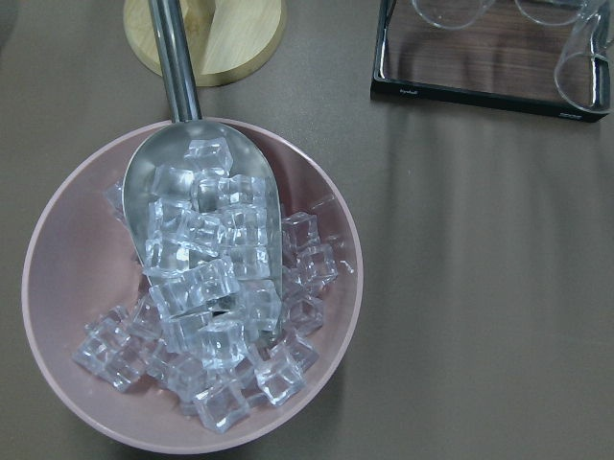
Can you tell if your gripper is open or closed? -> No, its fingers can't be clearly seen here, so I can't say whether it is open or closed.
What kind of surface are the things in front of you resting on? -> They are resting on a plain grey-brown tabletop.
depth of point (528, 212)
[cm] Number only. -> 37.9
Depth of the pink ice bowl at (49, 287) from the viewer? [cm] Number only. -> 27.2
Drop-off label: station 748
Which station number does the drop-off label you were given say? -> The label says station 748.
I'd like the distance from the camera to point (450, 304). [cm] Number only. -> 35.7
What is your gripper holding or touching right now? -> I can't tell, because my gripper isn't clearly visible in this view.
